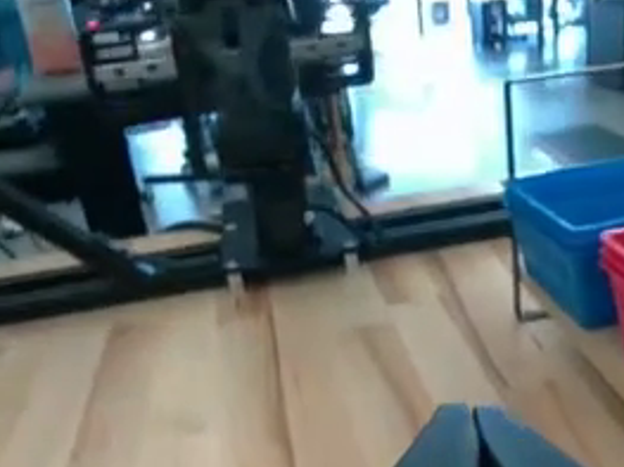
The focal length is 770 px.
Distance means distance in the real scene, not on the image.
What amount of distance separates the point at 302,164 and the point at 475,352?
25.0cm

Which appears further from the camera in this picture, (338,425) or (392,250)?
(392,250)

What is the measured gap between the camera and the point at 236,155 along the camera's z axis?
67.9 cm

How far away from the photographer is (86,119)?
3.336 ft

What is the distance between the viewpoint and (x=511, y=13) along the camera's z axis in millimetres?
4226

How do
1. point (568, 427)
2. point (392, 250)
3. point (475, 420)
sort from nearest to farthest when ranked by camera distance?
1. point (475, 420)
2. point (568, 427)
3. point (392, 250)

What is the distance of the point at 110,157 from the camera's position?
40.45 inches

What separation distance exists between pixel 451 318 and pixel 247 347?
0.525 feet

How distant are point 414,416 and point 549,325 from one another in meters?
0.147

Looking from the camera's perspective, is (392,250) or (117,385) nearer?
(117,385)

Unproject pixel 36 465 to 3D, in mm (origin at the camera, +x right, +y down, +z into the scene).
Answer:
(-171, 147, 494)

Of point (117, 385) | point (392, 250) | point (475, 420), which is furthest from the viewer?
point (392, 250)

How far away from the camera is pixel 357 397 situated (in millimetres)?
510

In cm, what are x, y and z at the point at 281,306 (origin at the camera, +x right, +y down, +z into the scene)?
(-2.4, 6.3, 66.1)

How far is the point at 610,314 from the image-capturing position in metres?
0.443

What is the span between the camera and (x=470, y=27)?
13.580 ft

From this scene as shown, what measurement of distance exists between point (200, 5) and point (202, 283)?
0.924ft

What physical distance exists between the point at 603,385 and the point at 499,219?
11.20 inches

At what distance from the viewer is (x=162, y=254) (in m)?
0.771

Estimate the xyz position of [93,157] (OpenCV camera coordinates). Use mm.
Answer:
(-272, -94, 1029)

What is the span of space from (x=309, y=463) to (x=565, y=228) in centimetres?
20.3

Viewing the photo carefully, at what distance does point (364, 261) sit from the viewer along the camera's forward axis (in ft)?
2.374

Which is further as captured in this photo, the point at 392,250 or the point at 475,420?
the point at 392,250
